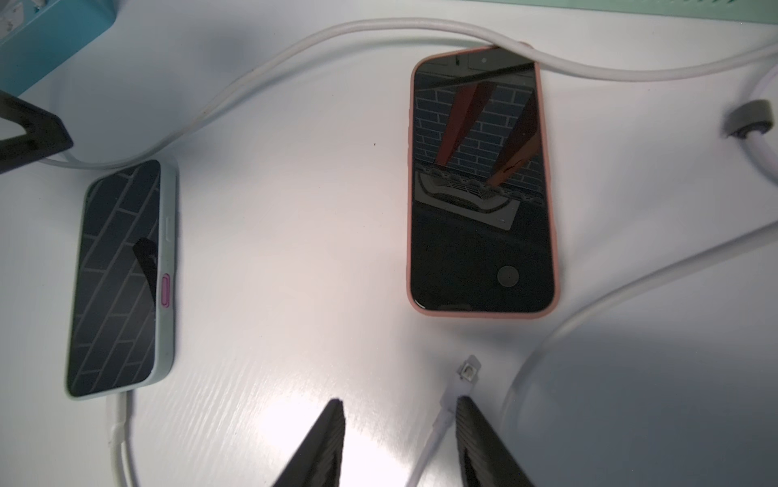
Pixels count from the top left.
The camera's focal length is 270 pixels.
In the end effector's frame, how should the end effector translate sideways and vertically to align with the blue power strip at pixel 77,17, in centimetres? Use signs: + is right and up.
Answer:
(-30.6, +15.9)
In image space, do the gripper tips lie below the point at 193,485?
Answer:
no
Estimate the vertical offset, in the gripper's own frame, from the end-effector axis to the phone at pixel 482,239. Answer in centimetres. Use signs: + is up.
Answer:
+2.9
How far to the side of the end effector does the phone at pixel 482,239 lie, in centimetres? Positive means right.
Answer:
+4.6
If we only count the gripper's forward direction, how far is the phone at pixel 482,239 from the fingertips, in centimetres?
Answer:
7.1
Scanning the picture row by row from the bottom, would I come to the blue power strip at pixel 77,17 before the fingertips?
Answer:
no
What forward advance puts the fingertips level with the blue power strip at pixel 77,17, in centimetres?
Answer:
26.4
